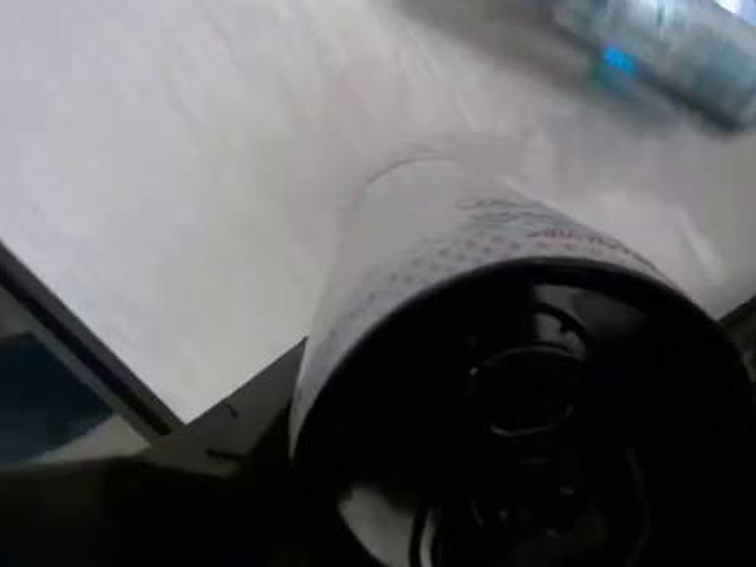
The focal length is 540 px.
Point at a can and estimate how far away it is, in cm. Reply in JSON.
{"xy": [524, 404], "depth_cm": 7.4}
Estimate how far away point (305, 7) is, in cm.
19.5
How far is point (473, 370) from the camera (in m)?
0.07
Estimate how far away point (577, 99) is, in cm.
21.4
